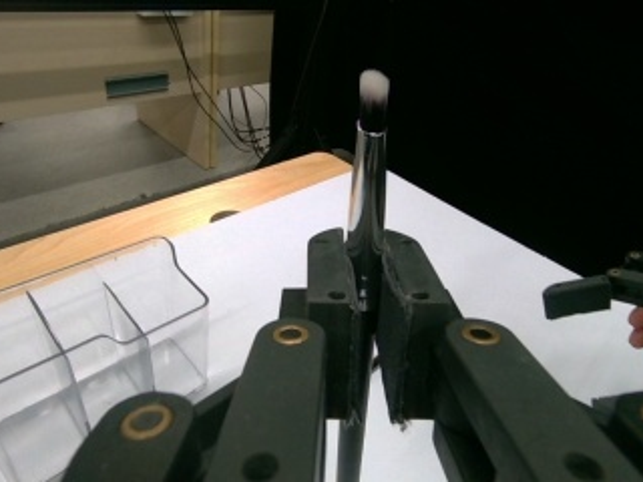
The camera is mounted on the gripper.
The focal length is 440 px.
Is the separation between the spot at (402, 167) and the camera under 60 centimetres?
No.
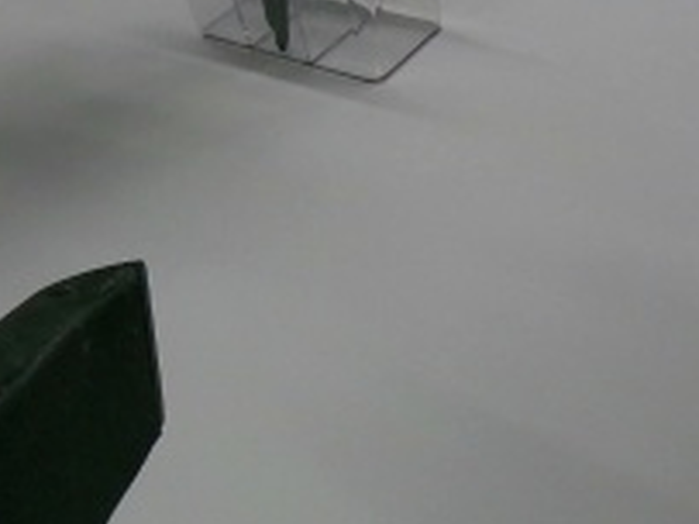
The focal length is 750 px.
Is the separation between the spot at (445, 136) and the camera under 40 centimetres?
Yes.
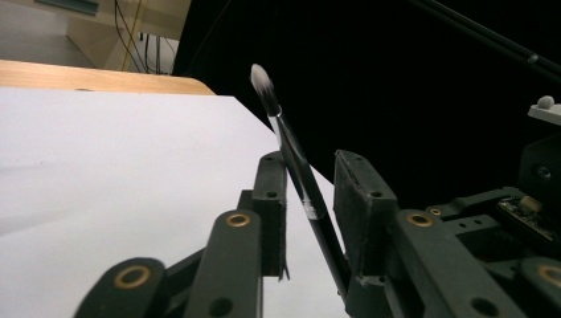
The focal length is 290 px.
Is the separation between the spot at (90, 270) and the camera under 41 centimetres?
Yes.
